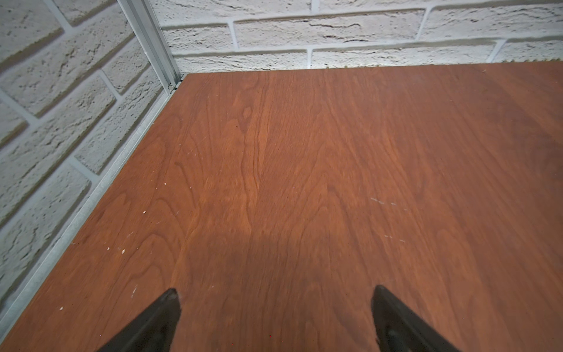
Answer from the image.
> depth of pixel (461, 25)
No need to be exact. Tell me briefly.
Maybe 12 inches.
> Is pixel (308, 88) more than 20 inches from where the picture was taken?
no
> How far is pixel (395, 36) from me, looking through this camera? No need to be exact. Tell me briefly.
13 inches or so.
> How far away does pixel (308, 51) sit from the point where this was shot? No need to be exact. Tell me briefly.
Around 14 inches.
> Would you say pixel (85, 290) or pixel (86, 89) is farther from the camera? Tell me briefly.
It would be pixel (86, 89).
> i need the depth for pixel (307, 116)
No need to be exact. Tell me briefly.
About 11 inches.
